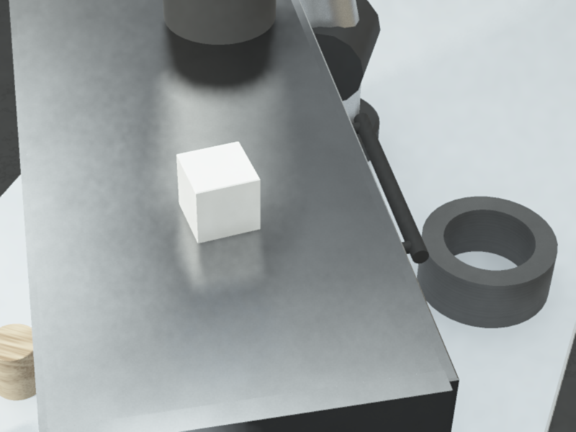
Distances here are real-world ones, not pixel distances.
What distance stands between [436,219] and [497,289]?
0.09 metres

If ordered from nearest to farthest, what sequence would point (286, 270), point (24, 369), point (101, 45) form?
1. point (286, 270)
2. point (101, 45)
3. point (24, 369)

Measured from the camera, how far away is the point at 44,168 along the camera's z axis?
2.275ft

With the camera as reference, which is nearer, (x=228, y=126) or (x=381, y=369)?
(x=381, y=369)

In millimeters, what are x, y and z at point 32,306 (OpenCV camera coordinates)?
(-128, 45, 609)

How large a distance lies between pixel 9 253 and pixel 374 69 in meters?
0.44

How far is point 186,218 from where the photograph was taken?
662mm

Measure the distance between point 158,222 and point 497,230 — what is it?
46.3 centimetres

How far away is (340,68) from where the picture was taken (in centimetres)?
107.4

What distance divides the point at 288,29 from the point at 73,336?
0.30 meters

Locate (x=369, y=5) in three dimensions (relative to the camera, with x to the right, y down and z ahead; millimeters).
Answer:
(74, -192, 1113)

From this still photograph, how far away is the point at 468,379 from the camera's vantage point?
0.95 metres

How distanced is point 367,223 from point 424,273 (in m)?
0.36

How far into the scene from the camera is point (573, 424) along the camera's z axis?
79.60 inches

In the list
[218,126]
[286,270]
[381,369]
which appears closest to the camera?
[381,369]

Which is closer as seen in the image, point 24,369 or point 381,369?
point 381,369

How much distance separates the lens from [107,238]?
0.65m

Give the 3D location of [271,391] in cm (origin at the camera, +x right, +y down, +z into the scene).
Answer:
(-0.8, 8.2, 56.9)

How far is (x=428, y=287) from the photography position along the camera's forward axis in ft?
3.31

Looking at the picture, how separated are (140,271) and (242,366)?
0.280 ft

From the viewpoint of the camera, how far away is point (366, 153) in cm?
114.6

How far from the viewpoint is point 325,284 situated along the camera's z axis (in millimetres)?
624
